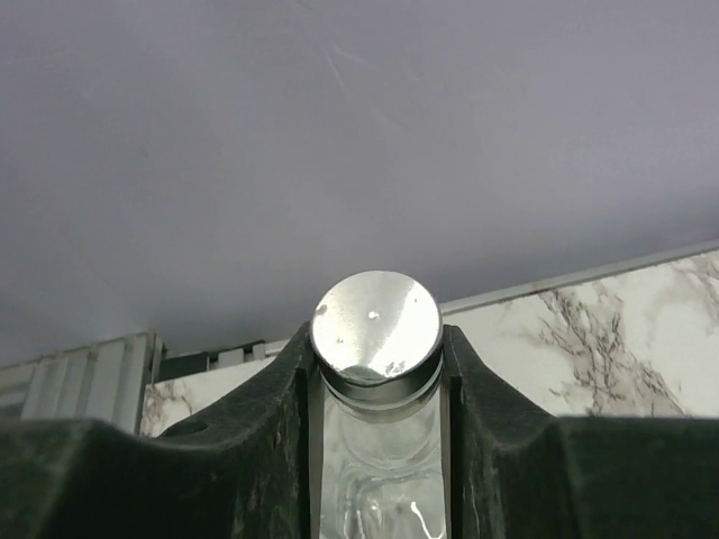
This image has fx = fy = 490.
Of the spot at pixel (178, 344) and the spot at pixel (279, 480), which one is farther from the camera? My answer is the spot at pixel (178, 344).
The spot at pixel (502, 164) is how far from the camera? The camera is 358 mm from the spot at pixel (502, 164).
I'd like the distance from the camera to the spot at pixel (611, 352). It's 357 mm away.
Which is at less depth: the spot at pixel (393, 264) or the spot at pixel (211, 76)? The spot at pixel (211, 76) is nearer.
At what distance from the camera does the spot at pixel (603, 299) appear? It's roughly 391 mm from the lens.
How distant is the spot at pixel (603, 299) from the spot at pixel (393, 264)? My estimate is 179 mm.
